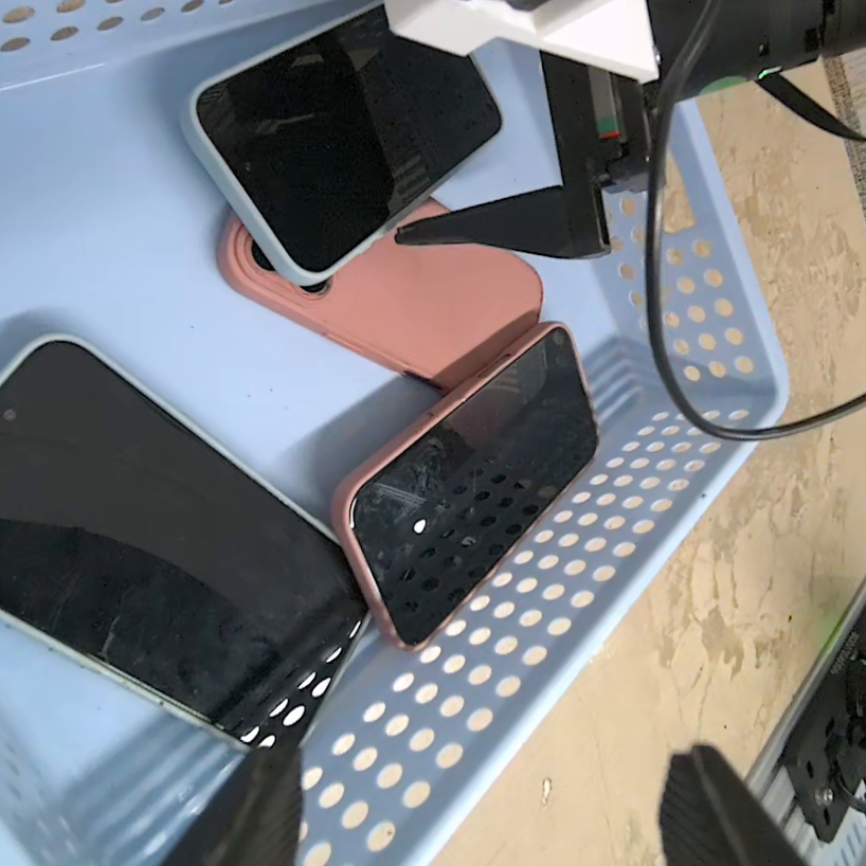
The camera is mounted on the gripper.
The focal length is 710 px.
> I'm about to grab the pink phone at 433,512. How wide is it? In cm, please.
Around 6.7 cm, I'd say.
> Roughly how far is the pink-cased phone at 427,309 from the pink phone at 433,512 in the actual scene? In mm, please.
Approximately 79 mm.
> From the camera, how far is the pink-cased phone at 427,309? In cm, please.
It's 30.1 cm away.
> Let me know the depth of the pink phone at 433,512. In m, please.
Estimated at 0.282 m.
